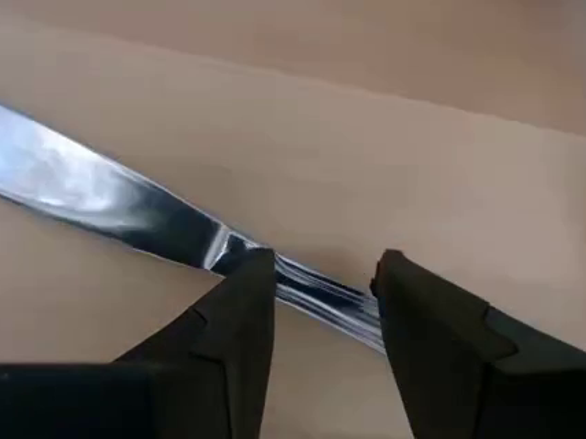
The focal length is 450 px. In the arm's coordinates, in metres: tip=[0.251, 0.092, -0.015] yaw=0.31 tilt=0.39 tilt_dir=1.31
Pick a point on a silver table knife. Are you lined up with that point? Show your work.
Silver table knife: at (44, 172)
Spot straight below the gripper: (320, 273)
Offset right in the image ≈ -0.062 m
Offset up in the image ≈ 0.025 m
Image right, in the arm's axes = (cos(yaw), sin(yaw)) = (cos(0.31), sin(0.31)) = (0.952, 0.305)
Image up, in the arm's axes = (-sin(yaw), cos(yaw)) = (-0.305, 0.952)
Move = offset right · image right + offset up · image up = -0.062 · (0.952, 0.305) + 0.025 · (-0.305, 0.952) = (-0.067, 0.005) m
New position = tip + move = (0.251, 0.092) + (-0.067, 0.005) = (0.184, 0.097) m
Distance to move = √((-0.067)² + 0.005²) = 0.067 m
Lined up (within 0.02 m)? 0.067 ≥ 0.02, so no
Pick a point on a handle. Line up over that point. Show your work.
Handle: at (310, 292)
Spot straight below the gripper: (320, 273)
Offset right in the image ≈ -0.002 m
Offset up in the image ≈ -0.004 m
Image right, in the arm's axes = (cos(yaw), sin(yaw)) = (cos(0.31), sin(0.31)) = (0.952, 0.305)
Image up, in the arm's axes = (-sin(yaw), cos(yaw)) = (-0.305, 0.952)
Move = offset right · image right + offset up · image up = -0.002 · (0.952, 0.305) + (-0.004) · (-0.305, 0.952) = (-0.001, -0.004) m
New position = tip + move = (0.251, 0.092) + (-0.001, -0.004) = (0.250, 0.088) m
Distance to move = √((-0.001)² + (-0.004)²) = 0.004 m
Lined up before the move (within 0.02 m)? 0.004 < 0.02, so yes
